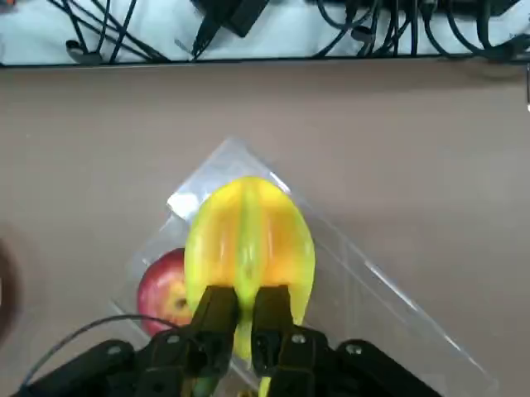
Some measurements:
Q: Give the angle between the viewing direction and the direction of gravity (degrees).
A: 1°
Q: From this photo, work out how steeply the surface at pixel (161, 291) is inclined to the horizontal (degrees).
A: 6°
